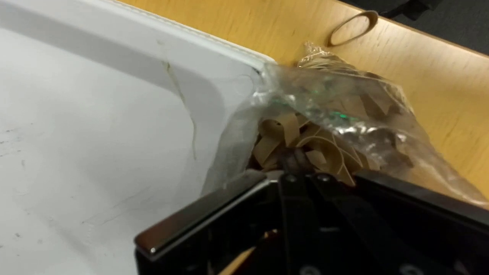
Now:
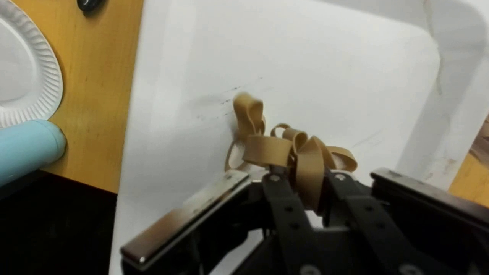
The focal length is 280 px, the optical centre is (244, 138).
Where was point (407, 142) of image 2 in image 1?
[172, 202]
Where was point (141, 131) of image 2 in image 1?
out of view
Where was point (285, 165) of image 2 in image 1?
moved
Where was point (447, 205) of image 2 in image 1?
on the gripper
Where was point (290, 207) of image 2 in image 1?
on the gripper
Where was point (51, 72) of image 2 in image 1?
out of view
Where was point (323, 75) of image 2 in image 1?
[89, 127]
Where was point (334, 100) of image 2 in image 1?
[101, 153]
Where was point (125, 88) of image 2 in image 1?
out of view
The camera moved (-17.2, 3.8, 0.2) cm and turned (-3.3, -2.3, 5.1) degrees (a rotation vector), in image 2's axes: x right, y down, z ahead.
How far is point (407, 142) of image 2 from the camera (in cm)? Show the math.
Match in image 1: (172, 202)
Lens distortion: small
Corrected for the turn = (172, 202) rotated by (3.3, 2.3, -5.1) degrees = (190, 190)
Disparity in x = 190 - 407 = -217 px
Pixels from centre = 190 - 244 = -54 px
Depth = (focal length * move right - pixels from centre * move ahead) / disparity = (280 * (-17.2) - (-54) * 0.2) / (-217) = (-4816 - (-10.8)) / (-217) = -4805.2 / (-217) = 22.1 cm
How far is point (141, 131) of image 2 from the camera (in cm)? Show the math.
Match in image 1: out of view, so can't triangulate
Estimated depth ~ 24.8 cm
